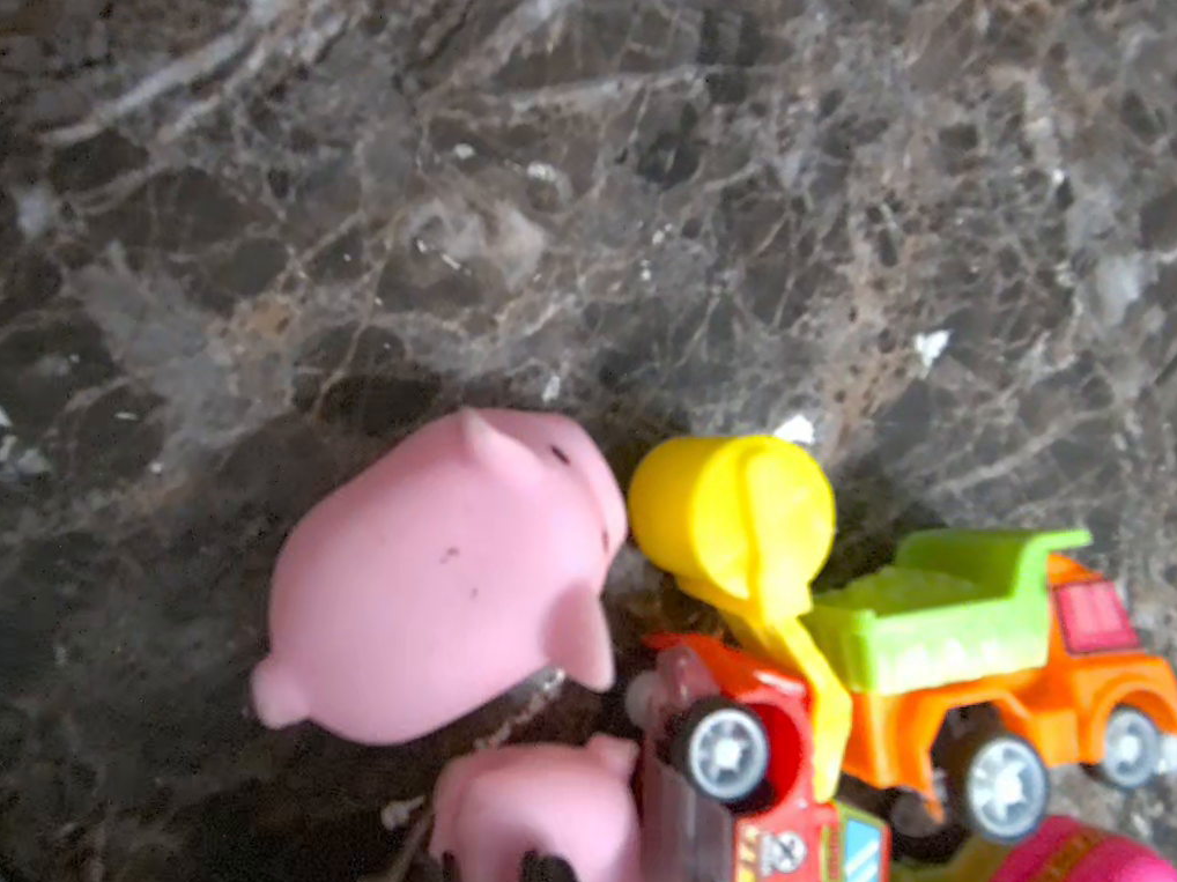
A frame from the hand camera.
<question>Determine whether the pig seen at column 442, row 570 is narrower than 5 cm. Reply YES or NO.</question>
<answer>YES</answer>
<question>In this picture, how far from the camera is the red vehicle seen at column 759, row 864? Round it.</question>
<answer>~9 cm</answer>
